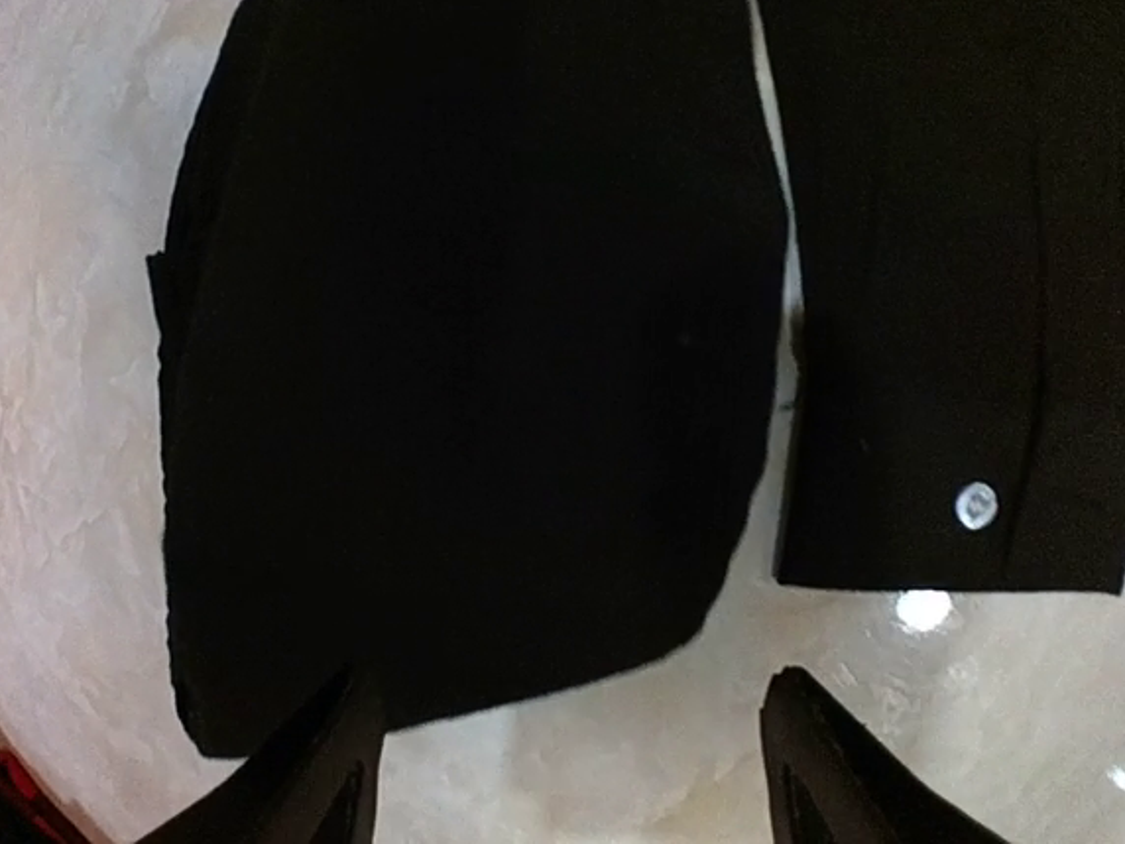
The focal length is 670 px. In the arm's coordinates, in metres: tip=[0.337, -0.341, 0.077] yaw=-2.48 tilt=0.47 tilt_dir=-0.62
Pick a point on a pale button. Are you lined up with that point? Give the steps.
Pale button: pixel (978, 500)
Spot straight below the gripper: (611, 575)
Offset right in the image ≈ 0.096 m
Offset up in the image ≈ 0.018 m
Image right, in the arm's axes = (cos(yaw), sin(yaw)) = (cos(-2.48), sin(-2.48)) = (-0.789, -0.614)
Image up, in the arm's axes = (-sin(yaw), cos(yaw)) = (0.614, -0.789)
Move = offset right × image right + offset up × image up = 0.096 × (-0.789, -0.614) + 0.018 × (0.614, -0.789) = (-0.065, -0.073) m
Target = tip + move = (0.337, -0.341) + (-0.065, -0.073) = (0.272, -0.414) m
Length of the move = √((-0.065)² + (-0.073)²) = 0.098 m
Lined up (within 0.02 m)? 0.098 ≥ 0.02, so no
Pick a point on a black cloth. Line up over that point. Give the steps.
Black cloth: pixel (467, 274)
Spot straight below the gripper: (611, 575)
Offset right in the image ≈ -0.035 m
Offset up in the image ≈ 0.075 m
Image right, in the arm's axes = (cos(yaw), sin(yaw)) = (cos(-2.48), sin(-2.48)) = (-0.789, -0.614)
Image up, in the arm's axes = (-sin(yaw), cos(yaw)) = (0.614, -0.789)
Move = offset right × image right + offset up × image up = -0.035 × (-0.789, -0.614) + 0.075 × (0.614, -0.789) = (0.074, -0.038) m
Target = tip + move = (0.337, -0.341) + (0.074, -0.038) = (0.411, -0.379) m
Length of the move = √(0.074² + (-0.038)²) = 0.083 m
Lined up before the move (within 0.02 m)? 0.083 ≥ 0.02, so no
